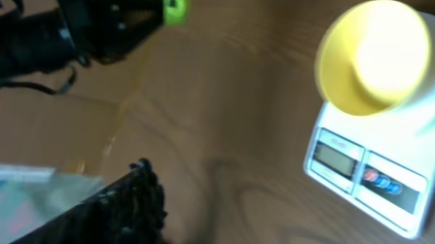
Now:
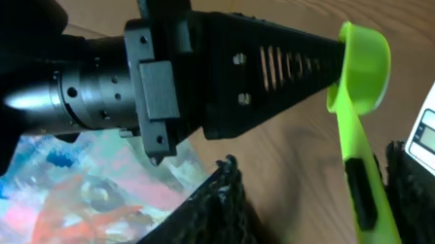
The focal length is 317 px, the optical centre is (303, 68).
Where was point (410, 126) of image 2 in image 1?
[311, 145]
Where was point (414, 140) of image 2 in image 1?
[313, 157]
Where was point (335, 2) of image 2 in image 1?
[246, 36]
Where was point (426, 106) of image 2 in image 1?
[321, 125]
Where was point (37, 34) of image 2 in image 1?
moved
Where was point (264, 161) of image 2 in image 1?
[184, 198]
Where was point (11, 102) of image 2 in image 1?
out of view
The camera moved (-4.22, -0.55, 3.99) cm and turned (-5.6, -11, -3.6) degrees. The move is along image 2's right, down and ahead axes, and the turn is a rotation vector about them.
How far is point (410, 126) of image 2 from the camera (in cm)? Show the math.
In image 1: (311, 145)
Lens distortion: small
With the camera's turn undone = (311, 145) rotated by (5.6, 11, 3.6) degrees = (368, 116)
Disparity in x = 368 - 410 = -42 px
Pixels from centre = 368 - 303 = 65 px
Depth = (focal length * move right - pixels from centre * move ahead) / disparity = (317 * (-4.22) - 65 * 3.99) / (-42) = (-1337.74 - 259.35) / (-42) = -1597.09 / (-42) = 38.0 cm
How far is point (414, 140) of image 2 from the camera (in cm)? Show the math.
In image 1: (313, 157)
Lens distortion: small
With the camera's turn undone = (313, 157) rotated by (5.6, 11, 3.6) degrees = (369, 128)
Disparity in x = 369 - 414 = -45 px
Pixels from centre = 369 - 303 = 66 px
Depth = (focal length * move right - pixels from centre * move ahead) / disparity = (317 * (-4.22) - 66 * 3.99) / (-45) = (-1337.74 - 263.34) / (-45) = -1601.08 / (-45) = 35.6 cm
